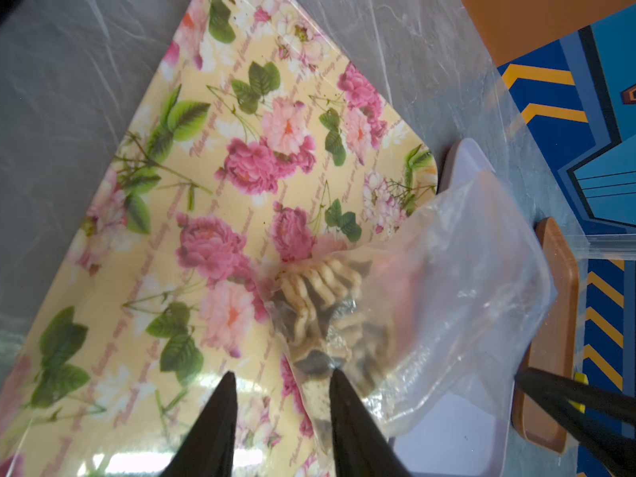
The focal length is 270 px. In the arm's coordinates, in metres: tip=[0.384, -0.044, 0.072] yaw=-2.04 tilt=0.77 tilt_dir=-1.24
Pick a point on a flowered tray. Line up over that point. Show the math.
Flowered tray: pixel (268, 164)
Going straight down, the gripper lands at: (228, 342)
Gap right in the picture ~ 0.023 m
Gap up in the picture ~ 0.091 m
Picture right, in the arm's axes = (cos(yaw), sin(yaw)) = (cos(-2.04), sin(-2.04)) = (-0.452, -0.892)
Picture up, in the arm's axes = (-sin(yaw), cos(yaw)) = (0.892, -0.452)
Move = gap right * picture right + gap up * picture up = 0.023 * (-0.452, -0.892) + 0.091 * (0.892, -0.452) = (0.071, -0.062) m
Target = tip + move = (0.384, -0.044) + (0.071, -0.062) = (0.455, -0.106) m
Length of the move = sqrt(0.071**2 + (-0.062)**2) = 0.094 m
Lined up to begin with (within 0.02 m)? 0.094 >= 0.02, so no
